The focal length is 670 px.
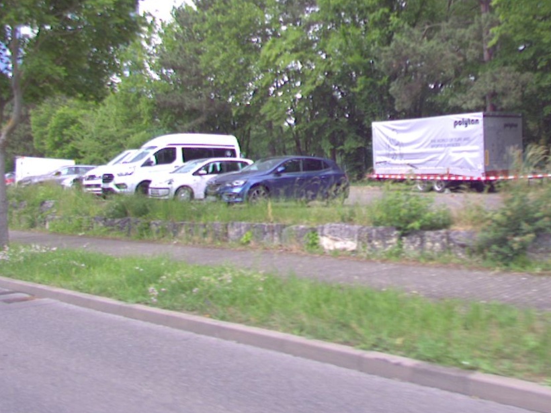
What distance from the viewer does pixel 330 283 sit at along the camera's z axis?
875 cm

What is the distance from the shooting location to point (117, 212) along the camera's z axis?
2034 centimetres

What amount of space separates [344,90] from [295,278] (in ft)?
98.9

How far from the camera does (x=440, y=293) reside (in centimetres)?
788

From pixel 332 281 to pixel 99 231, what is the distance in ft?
40.5

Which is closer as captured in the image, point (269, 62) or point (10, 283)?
point (10, 283)

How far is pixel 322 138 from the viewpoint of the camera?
36480 mm

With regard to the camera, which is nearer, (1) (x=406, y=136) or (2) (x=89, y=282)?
(2) (x=89, y=282)

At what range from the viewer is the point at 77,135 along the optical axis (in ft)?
215

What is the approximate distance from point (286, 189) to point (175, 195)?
4383mm

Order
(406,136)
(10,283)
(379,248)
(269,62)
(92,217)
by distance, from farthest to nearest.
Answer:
(269,62)
(406,136)
(92,217)
(10,283)
(379,248)

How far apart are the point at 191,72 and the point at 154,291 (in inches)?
1368

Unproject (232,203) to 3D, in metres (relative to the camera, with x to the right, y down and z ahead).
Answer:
(-1.05, -0.06, 17.29)

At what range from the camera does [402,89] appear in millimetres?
27497

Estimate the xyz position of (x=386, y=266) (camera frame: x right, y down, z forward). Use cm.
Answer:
(174, 91, 1035)

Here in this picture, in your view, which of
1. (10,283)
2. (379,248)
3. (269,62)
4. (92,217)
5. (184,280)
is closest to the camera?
(184,280)

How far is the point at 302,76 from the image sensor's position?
120 ft

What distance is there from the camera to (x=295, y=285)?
8.50 metres

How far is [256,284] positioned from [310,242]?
4.01 m

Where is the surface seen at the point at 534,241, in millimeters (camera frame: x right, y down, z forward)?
(3472, 460, 8656)

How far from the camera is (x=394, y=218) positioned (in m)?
11.6

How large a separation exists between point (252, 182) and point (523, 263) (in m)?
9.60

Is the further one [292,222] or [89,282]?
[292,222]
